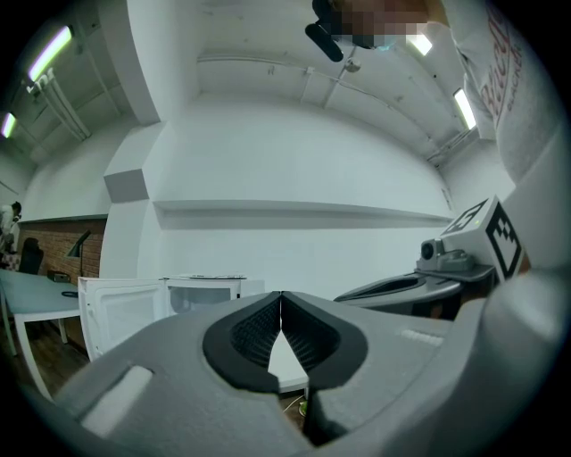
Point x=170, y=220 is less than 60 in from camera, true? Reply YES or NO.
YES.

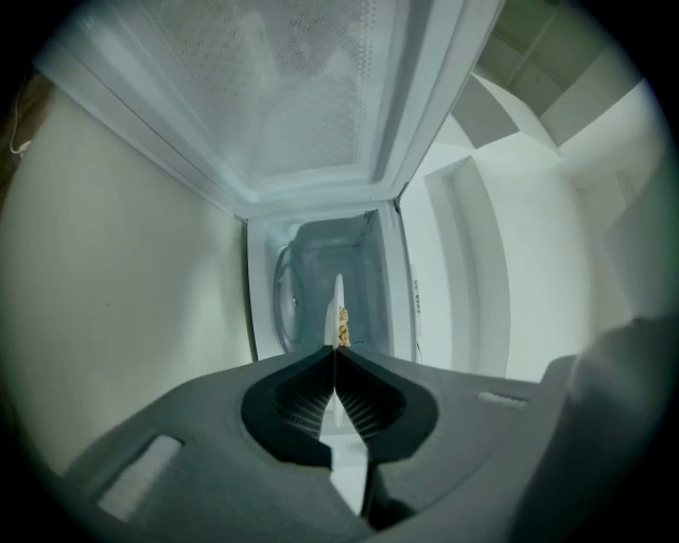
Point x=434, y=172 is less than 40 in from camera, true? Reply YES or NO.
YES.

